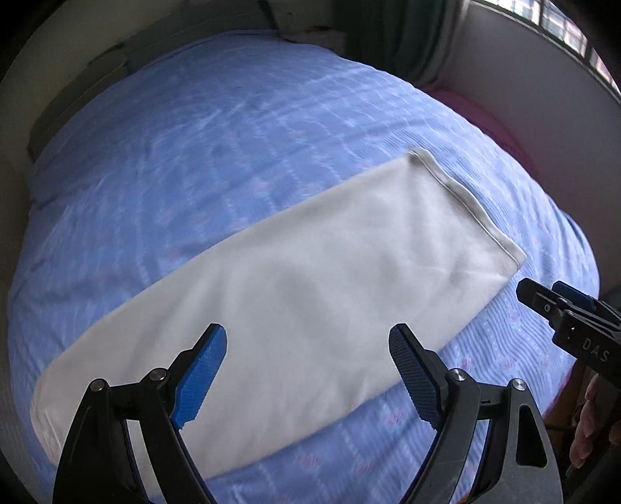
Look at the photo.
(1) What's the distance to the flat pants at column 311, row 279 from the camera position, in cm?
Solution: ~25.9cm
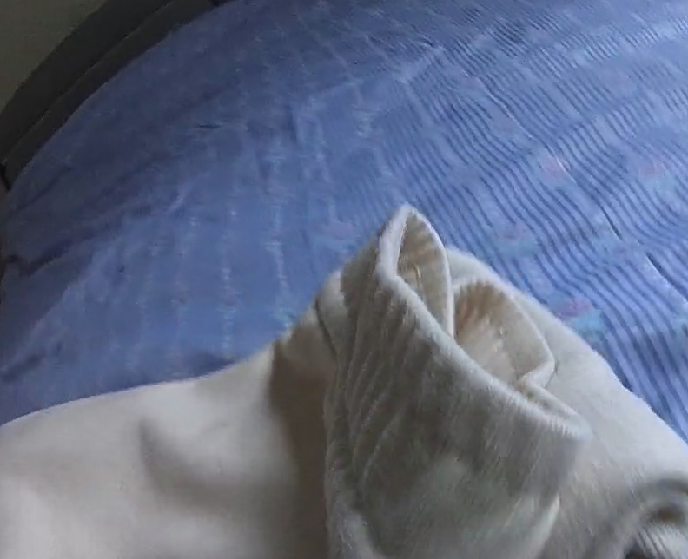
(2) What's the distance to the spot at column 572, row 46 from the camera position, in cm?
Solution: ~43.3cm
